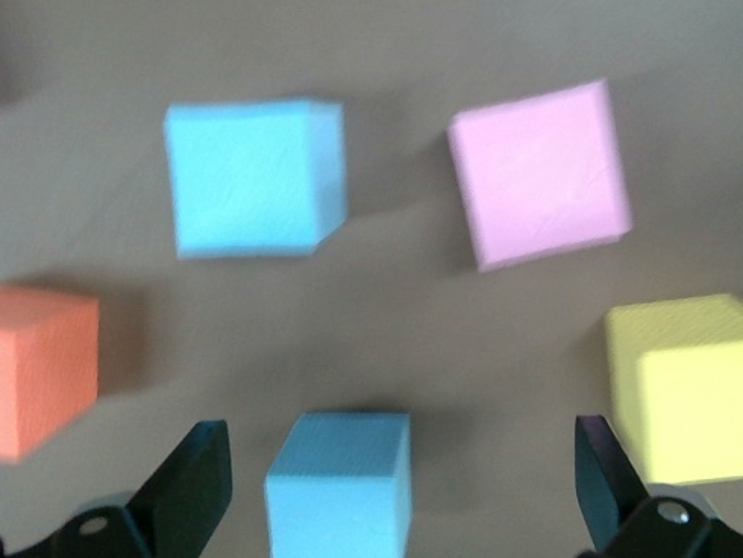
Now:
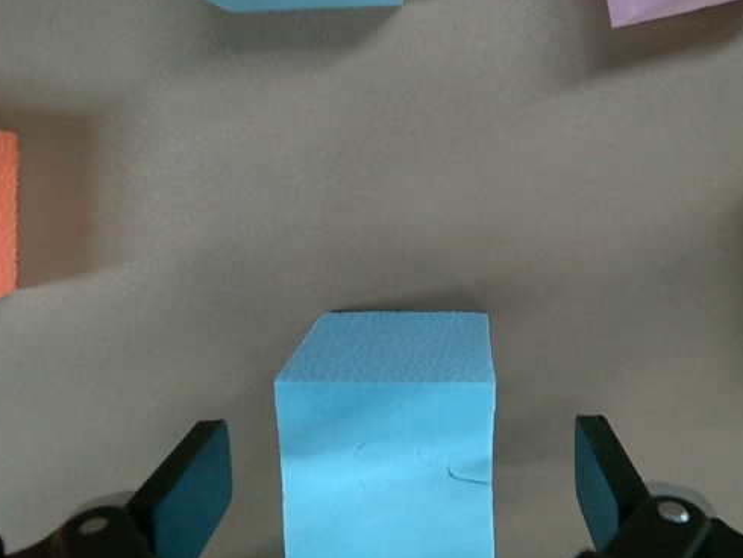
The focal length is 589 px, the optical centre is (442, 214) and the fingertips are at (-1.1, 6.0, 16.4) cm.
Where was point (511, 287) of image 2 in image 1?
[423, 396]
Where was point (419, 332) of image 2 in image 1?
[359, 433]
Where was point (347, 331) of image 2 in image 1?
[314, 432]
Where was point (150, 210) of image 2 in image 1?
[185, 348]
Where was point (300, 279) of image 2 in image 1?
[285, 390]
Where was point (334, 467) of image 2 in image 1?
[301, 529]
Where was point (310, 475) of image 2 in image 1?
[288, 534]
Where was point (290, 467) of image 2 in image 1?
[276, 532]
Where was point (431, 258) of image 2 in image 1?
[370, 378]
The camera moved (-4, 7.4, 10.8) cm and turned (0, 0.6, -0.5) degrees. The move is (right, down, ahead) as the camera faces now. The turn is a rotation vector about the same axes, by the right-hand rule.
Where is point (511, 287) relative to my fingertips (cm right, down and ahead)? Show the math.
In image 1: (423, 396)
Lens distortion: small
With the camera's turn undone = (423, 396) rotated by (0, -0.6, 0.5) degrees = (415, 396)
Parallax in y = 396 − 287 = 109 px
Pixels from centre = 396 − 214 = 182 px
Depth = (focal length × move down − pixels from centre × move ahead) ÷ parallax = (589 × 7.4 − 182 × 10.8) ÷ 109 = (4358.6 − 1965.6) ÷ 109 = 2393 ÷ 109 = 22.0 cm
Right of the camera = (x − centre x) × depth ÷ focal length = (511 − 442) × 22.0 ÷ 589 = 2.6 cm
Down from the camera = (y − centre y) × depth ÷ focal length = (287 − 214) × 22.0 ÷ 589 = 2.7 cm
From the fingertips = (right, down, depth) − fingertips = (2.6, 2.7, 22.0) − (-1.1, 6.0, 16.4) = (3.7, -3.3, 5.6) cm
Between the fingers? no
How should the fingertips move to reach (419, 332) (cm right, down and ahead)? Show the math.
In image 1: (359, 433)
Lens distortion: small
With the camera's turn undone = (359, 433) rotated by (0, -0.6, 0.5) degrees = (351, 433)
Parallax in y = 433 − 332 = 101 px
Pixels from centre = 433 − 214 = 219 px
Depth = (focal length × move down − pixels from centre × move ahead) ÷ parallax = (589 × 7.4 − 219 × 10.8) ÷ 101 = (4358.6 − 2365.2) ÷ 101 = 1993.4 ÷ 101 = 19.7 cm
Right of the camera = (x − centre x) × depth ÷ focal length = (419 − 442) × 19.7 ÷ 589 = -0.8 cm
Down from the camera = (y − centre y) × depth ÷ focal length = (332 − 214) × 19.7 ÷ 589 = 3.9 cm
From the fingertips = (right, down, depth) − fingertips = (-0.8, 3.9, 19.7) − (-1.1, 6.0, 16.4) = (0.3, -2.1, 3.3) cm
Between the fingers? no
